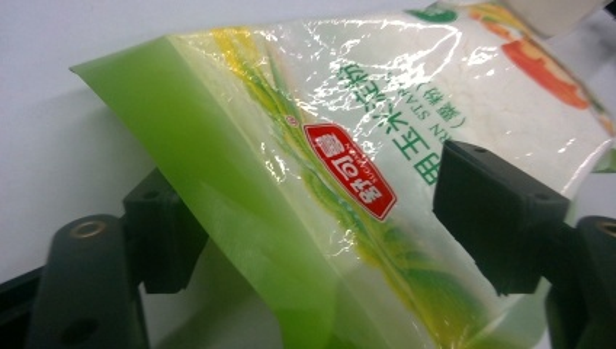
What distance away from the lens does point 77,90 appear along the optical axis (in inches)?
4.73

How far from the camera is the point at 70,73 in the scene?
0.406 ft

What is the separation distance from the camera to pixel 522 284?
3.11 inches

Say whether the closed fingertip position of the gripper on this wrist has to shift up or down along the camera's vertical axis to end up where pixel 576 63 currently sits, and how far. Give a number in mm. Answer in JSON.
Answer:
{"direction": "up", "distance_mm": 116}

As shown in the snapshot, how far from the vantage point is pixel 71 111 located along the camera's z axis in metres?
0.115

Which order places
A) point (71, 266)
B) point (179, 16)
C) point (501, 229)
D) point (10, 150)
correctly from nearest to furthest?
point (71, 266)
point (501, 229)
point (10, 150)
point (179, 16)

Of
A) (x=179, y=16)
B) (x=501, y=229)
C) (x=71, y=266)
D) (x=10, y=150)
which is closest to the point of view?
(x=71, y=266)

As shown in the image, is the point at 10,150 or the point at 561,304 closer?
the point at 561,304

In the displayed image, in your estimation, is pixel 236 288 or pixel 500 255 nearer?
pixel 500 255

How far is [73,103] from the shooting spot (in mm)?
116

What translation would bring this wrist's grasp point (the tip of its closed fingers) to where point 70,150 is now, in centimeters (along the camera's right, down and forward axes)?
(-8.7, -0.4, 0.1)

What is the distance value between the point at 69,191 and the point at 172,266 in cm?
5.6

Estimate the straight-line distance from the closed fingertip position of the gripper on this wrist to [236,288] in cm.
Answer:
5.4

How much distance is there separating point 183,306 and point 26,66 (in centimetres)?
10.8

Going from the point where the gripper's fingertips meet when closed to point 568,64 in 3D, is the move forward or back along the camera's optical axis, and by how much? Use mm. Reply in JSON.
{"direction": "forward", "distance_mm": 218}

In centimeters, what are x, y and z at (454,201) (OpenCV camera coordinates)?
(4.6, 0.8, 9.9)

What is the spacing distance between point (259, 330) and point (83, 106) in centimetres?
10.6

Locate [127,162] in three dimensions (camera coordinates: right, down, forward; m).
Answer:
(-0.067, -0.005, 0.116)

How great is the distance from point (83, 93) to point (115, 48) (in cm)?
2.8

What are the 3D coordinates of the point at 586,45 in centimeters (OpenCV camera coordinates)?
(34.0, -15.8, 38.3)

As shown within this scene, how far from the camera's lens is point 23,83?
4.54 inches

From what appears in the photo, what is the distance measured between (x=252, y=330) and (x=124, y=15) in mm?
150

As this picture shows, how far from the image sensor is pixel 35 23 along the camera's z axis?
0.126 meters

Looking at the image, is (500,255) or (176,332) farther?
(176,332)

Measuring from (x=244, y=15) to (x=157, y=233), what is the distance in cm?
14.4

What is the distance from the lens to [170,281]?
3.14 inches

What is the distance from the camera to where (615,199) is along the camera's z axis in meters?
0.237
